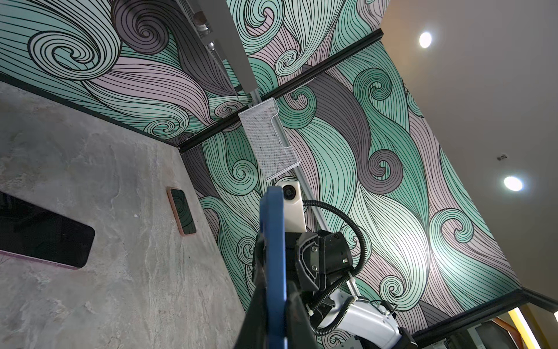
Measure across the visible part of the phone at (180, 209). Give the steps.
True size ≈ 14.9 cm
Endpoints: (174, 187), (188, 234)
Apparent size = √((188 - 174)² + (234 - 187)²) = 49 px
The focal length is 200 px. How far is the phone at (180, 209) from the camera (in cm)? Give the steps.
Distance = focal length · true size / apparent size = 200 · 14.9 / 49 = 60.8 cm
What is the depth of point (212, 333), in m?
0.524
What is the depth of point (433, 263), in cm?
72.5
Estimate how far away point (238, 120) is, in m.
0.850
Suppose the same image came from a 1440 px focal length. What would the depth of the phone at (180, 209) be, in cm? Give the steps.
Distance = focal length · true size / apparent size = 1440 · 14.9 / 49 = 437.9 cm
